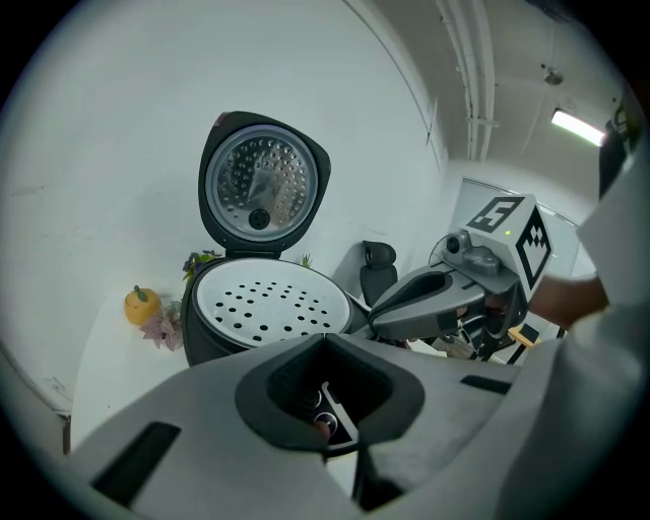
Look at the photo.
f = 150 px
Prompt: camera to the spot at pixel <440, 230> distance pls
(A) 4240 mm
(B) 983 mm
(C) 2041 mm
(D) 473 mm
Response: (C)

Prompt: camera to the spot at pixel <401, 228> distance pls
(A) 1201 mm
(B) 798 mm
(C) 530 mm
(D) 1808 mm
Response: (A)

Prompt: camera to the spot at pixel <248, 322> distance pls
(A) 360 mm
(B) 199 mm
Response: (B)

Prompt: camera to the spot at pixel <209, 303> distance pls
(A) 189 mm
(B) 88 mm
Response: (A)

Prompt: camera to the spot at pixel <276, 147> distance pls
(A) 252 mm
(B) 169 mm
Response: (A)

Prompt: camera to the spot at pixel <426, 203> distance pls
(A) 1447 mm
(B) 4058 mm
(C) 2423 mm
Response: (A)

